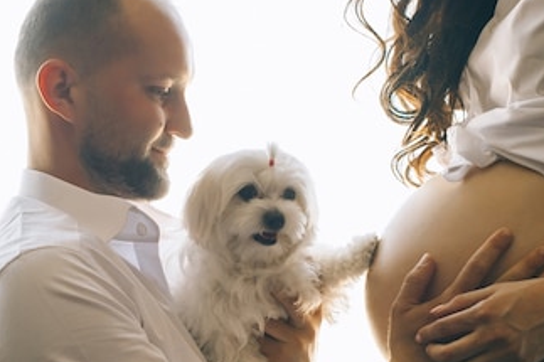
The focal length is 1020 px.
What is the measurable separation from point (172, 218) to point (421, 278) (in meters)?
0.55

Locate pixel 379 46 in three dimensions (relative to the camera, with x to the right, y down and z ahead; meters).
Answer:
(0.16, -0.21, 1.59)

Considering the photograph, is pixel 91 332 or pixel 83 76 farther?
pixel 83 76

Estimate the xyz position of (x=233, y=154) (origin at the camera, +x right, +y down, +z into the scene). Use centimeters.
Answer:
(-6, -4, 153)

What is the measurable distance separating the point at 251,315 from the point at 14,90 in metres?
0.79

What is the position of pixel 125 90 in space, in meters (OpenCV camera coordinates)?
(-0.20, -0.12, 1.37)

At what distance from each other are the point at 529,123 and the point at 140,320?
527 mm

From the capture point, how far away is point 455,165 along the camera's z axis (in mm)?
1322

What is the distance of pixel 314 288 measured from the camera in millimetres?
1510

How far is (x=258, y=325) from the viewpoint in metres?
1.49

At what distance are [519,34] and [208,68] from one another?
0.86 m

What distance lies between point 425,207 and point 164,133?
37 cm

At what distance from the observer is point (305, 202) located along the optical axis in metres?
1.54

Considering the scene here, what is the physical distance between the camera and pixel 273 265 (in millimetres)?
1518

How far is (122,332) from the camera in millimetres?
1129

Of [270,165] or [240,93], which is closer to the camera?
[270,165]

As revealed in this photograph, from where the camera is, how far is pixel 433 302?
1209 mm

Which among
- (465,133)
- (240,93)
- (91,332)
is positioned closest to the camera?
(91,332)

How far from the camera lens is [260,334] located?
1.50 metres

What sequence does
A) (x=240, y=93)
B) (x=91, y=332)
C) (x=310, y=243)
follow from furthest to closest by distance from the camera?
1. (x=240, y=93)
2. (x=310, y=243)
3. (x=91, y=332)

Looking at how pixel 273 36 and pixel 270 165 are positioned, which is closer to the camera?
pixel 270 165

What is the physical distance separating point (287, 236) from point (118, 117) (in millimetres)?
315

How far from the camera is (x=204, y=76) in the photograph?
200cm
